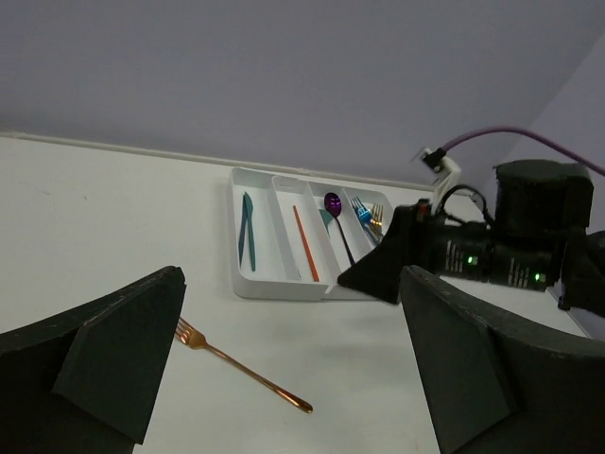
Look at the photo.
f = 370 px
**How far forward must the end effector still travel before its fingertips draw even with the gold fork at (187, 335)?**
10.8 cm

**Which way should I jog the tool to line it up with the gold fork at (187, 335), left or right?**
Left

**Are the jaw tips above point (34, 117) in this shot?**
No

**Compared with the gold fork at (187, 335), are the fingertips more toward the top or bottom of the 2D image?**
Top

